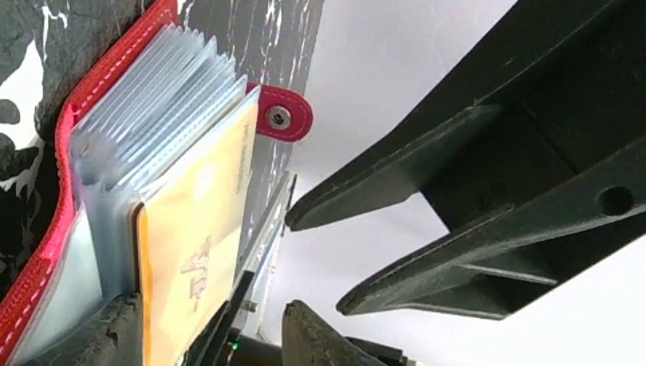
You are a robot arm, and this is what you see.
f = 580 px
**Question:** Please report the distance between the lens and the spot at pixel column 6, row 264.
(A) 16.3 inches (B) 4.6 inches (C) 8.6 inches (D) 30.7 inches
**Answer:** B

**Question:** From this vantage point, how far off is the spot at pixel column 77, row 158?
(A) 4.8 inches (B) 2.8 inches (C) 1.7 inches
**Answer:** A

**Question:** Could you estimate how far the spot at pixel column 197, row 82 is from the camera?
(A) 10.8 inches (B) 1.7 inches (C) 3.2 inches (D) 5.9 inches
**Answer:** D

